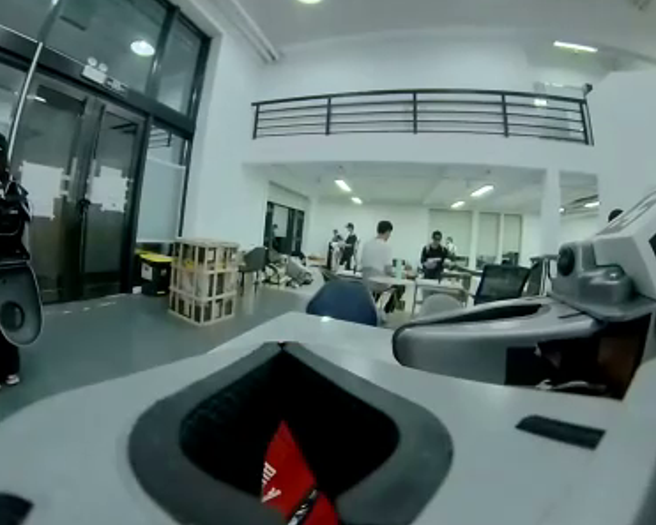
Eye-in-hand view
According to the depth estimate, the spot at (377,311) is 5.2 ft from the camera.
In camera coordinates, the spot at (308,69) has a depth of 14.3 ft.
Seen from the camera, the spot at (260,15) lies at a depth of 11.8 ft.
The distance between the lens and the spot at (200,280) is 8.4 ft.
